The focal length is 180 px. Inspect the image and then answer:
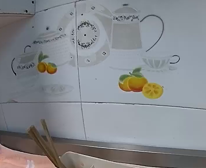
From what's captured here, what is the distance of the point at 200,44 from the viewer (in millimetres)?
329

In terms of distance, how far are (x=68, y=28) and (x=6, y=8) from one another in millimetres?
165

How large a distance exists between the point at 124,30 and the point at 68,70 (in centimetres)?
16.7

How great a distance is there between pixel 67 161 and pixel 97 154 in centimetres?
10.1

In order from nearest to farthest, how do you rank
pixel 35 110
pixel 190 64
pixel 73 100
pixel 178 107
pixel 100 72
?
pixel 190 64, pixel 178 107, pixel 100 72, pixel 73 100, pixel 35 110

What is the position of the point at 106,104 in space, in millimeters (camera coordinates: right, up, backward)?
(8, -50, -431)

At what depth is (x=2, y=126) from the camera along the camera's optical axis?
0.59m

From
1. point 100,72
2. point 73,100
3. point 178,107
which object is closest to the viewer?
point 178,107

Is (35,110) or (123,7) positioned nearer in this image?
(123,7)

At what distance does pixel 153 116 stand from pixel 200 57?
171 millimetres

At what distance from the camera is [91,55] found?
0.42 metres

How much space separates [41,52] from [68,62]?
0.294 ft

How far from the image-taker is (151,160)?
39.3 centimetres

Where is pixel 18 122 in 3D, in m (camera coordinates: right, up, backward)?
(-0.292, -0.109, -0.555)

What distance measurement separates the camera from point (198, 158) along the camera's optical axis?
353mm

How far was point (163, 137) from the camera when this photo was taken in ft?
1.31

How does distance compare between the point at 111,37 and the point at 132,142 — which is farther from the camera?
the point at 132,142

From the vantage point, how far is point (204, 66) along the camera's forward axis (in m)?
0.34

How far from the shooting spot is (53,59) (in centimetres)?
45.2

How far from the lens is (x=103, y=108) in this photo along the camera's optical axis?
436 mm

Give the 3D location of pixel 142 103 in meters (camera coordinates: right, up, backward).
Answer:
(0.090, -0.044, -0.400)

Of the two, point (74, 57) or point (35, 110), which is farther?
point (35, 110)

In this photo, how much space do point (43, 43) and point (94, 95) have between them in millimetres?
199
